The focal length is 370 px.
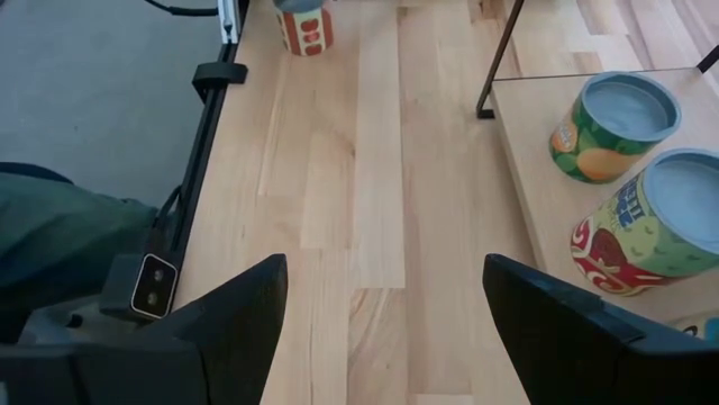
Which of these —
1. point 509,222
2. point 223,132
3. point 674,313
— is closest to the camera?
point 674,313

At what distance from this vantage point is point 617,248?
0.217m

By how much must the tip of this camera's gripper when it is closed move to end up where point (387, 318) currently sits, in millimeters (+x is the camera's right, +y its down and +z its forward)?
(13, 73, 183)

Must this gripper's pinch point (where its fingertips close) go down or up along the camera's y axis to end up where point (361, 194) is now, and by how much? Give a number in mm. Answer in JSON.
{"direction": "up", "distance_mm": 28}

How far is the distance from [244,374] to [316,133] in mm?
327

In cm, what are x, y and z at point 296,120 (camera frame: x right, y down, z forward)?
(-6.6, -8.9, 39.1)

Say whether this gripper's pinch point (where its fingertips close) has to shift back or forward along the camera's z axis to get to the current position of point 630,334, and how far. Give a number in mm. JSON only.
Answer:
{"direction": "back", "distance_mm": 49}

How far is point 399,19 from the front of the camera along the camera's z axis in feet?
1.520

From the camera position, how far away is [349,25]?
18.20 inches

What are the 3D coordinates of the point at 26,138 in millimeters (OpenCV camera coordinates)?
(-1316, -260, 1438)

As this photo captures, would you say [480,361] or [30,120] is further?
[30,120]

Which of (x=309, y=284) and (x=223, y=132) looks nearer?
(x=309, y=284)

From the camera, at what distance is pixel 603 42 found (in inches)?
16.89

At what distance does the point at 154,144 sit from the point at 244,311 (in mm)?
1550

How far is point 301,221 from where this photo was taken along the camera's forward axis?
1.101 ft

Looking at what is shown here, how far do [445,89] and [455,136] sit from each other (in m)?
0.066

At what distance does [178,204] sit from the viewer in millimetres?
348

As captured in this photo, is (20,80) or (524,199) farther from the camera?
(20,80)

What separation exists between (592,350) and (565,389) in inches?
0.52

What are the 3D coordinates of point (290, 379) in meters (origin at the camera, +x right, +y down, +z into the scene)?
(-0.050, 0.132, 0.274)

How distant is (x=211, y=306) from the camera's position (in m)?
0.071

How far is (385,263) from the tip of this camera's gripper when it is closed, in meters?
0.207

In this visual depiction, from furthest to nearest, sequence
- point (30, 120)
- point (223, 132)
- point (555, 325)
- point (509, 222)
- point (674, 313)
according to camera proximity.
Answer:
point (30, 120)
point (223, 132)
point (509, 222)
point (674, 313)
point (555, 325)

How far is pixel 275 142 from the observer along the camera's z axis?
14.91 inches

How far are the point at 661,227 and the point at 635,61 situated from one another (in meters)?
0.330

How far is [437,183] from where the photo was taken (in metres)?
0.348

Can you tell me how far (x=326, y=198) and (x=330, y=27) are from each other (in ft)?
0.745
